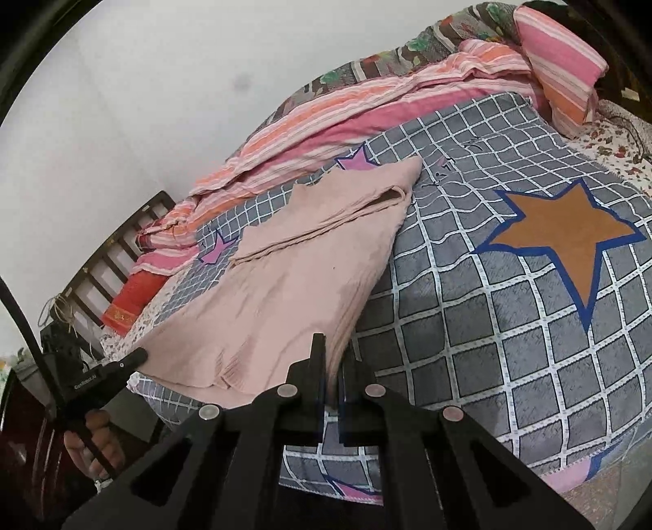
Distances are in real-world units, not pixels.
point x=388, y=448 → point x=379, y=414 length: 1.7 cm.
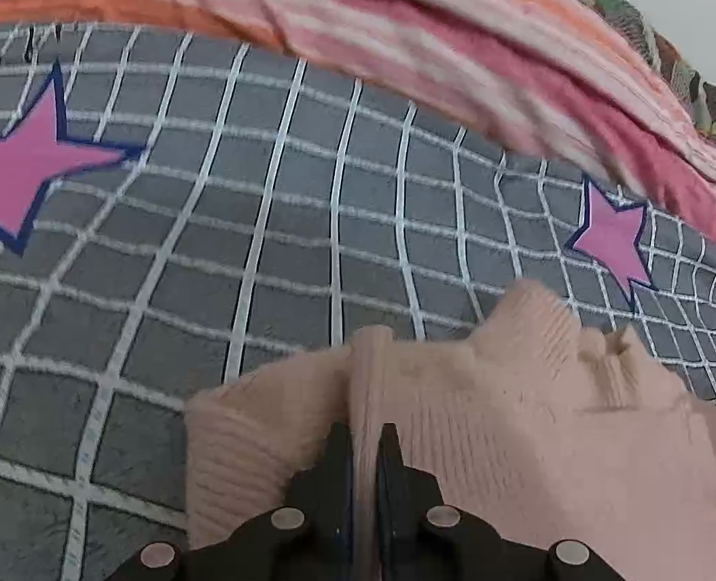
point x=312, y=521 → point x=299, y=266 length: 14.8 cm.
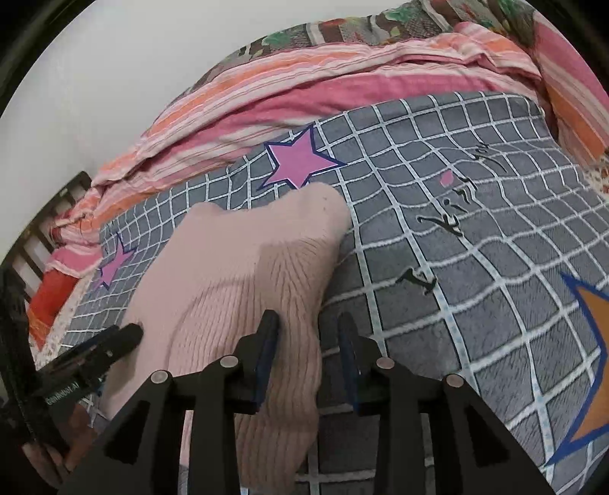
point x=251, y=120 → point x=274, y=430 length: 38.9 cm.
